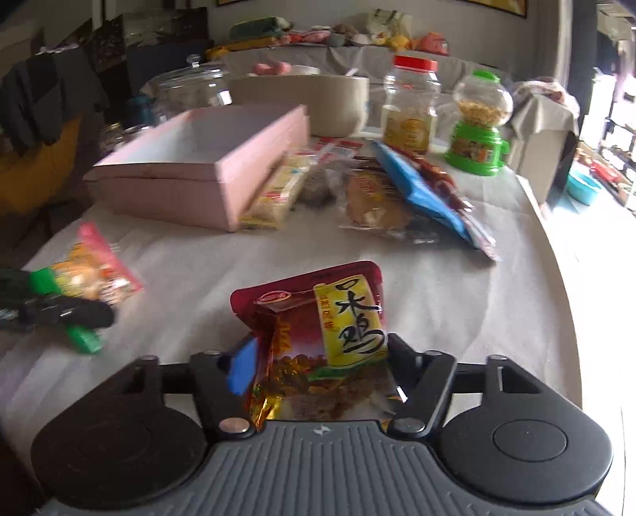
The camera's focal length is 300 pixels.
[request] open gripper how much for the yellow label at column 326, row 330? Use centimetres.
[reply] 2.8 centimetres
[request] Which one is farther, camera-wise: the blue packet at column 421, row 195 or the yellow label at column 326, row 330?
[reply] The blue packet
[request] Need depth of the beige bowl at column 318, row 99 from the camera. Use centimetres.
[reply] 39.2 centimetres
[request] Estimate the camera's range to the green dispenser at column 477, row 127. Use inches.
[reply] 13.3 inches
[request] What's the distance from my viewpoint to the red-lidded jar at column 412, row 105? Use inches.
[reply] 14.3 inches
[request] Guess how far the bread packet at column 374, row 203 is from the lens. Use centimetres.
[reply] 24.1 centimetres
